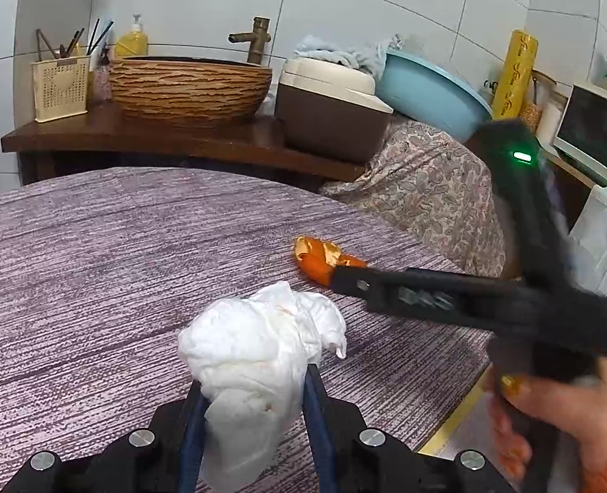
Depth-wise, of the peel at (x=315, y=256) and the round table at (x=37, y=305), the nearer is the round table.
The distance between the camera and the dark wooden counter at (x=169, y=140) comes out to 58.2 cm.
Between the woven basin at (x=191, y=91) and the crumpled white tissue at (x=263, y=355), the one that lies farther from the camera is the woven basin.
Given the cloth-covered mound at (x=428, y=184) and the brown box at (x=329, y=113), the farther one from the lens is the cloth-covered mound.
